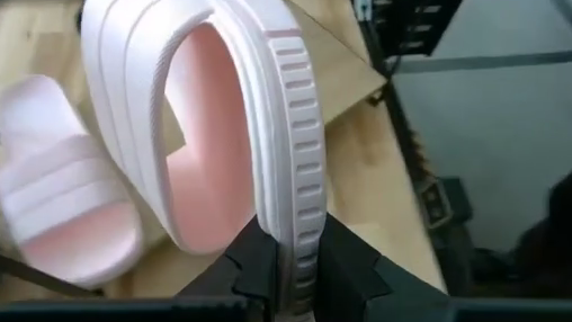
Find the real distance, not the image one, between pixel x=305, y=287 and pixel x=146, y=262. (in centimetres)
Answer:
Approximately 33.0 cm
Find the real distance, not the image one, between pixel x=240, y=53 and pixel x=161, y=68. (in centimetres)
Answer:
Approximately 3.4 cm
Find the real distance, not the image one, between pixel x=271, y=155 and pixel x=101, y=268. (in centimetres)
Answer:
Approximately 27.6 cm
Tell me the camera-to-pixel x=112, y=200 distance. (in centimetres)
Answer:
Approximately 31.3 cm
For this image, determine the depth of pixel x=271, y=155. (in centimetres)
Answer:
Approximately 8.3 cm
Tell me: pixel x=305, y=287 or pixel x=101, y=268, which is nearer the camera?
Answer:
Pixel x=305, y=287
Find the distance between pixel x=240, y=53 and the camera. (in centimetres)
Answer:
Approximately 8.5 cm
